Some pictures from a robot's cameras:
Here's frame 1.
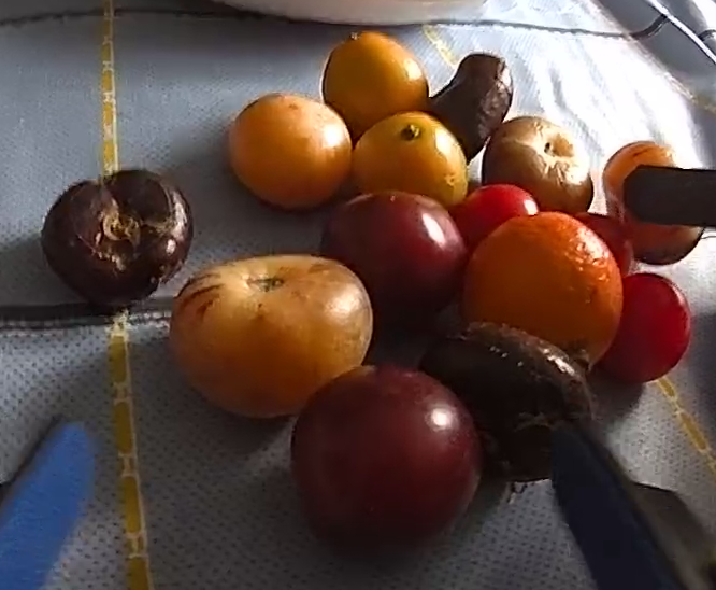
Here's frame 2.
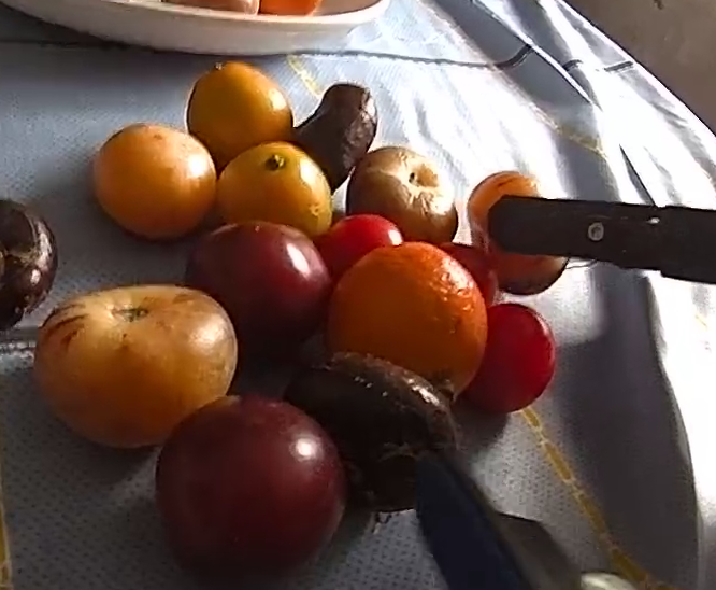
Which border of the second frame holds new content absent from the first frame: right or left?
right

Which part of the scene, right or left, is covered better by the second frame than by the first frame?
right

